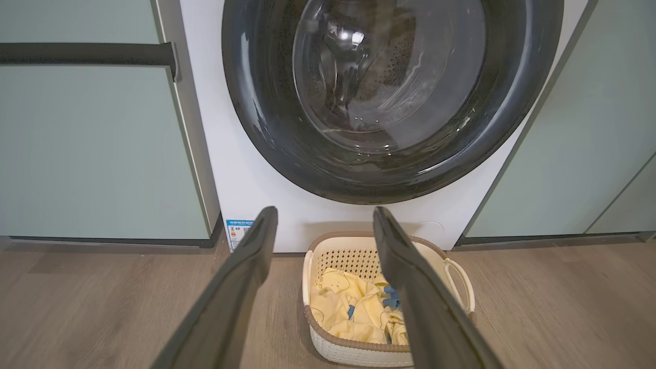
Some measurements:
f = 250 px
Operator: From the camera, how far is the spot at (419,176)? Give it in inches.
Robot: Its depth is about 18.7 in.
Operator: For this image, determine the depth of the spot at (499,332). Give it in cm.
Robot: Roughly 54.8 cm from the viewpoint.
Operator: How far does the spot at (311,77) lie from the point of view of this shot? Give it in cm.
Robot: I'd estimate 40.3 cm.
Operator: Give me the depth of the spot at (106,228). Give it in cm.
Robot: About 55.0 cm from the camera.
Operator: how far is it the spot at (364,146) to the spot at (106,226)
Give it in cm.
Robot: Around 59.2 cm, point to point.
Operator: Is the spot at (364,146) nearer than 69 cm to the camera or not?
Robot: yes
